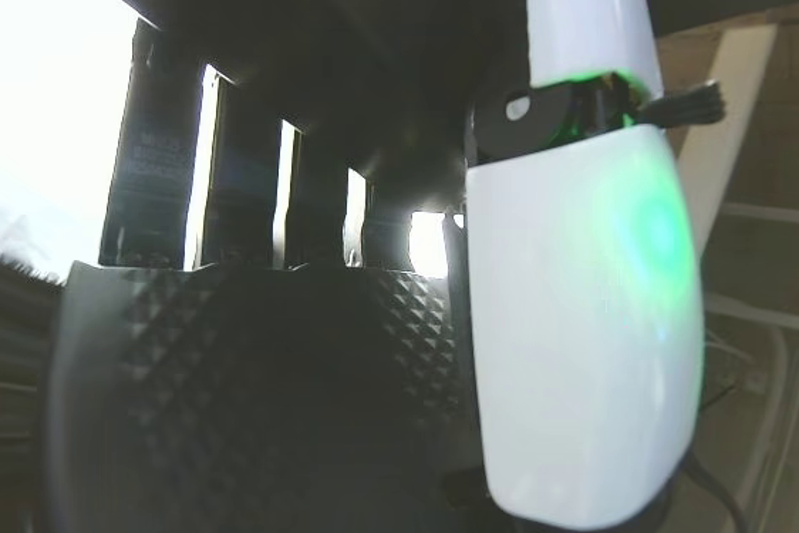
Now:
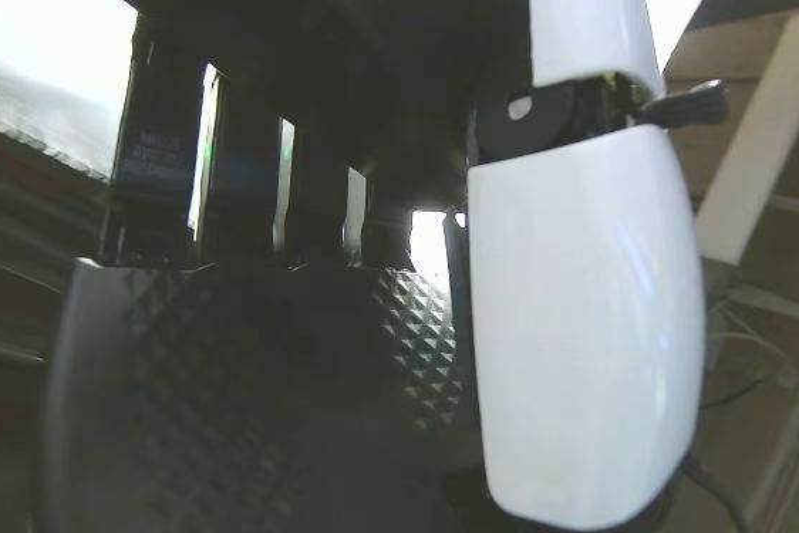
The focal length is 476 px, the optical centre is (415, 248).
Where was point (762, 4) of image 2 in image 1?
[692, 16]
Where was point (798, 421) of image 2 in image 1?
[770, 426]
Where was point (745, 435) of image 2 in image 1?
[721, 445]
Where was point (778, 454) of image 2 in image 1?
[754, 461]
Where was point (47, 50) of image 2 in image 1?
out of view
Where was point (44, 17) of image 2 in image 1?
out of view
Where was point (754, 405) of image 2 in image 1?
[726, 413]
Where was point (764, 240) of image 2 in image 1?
[720, 247]
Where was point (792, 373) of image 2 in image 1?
[760, 377]
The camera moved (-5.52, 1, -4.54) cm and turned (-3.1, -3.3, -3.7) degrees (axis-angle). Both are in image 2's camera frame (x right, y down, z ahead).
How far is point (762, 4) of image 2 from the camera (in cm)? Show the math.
Same point in image 1: (692, 16)
Lens distortion: too large to triangulate
Estimated depth ≈ 89.7 cm
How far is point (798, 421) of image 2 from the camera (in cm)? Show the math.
Same point in image 1: (770, 426)
Lens distortion: too large to triangulate
Estimated depth ≈ 180.1 cm
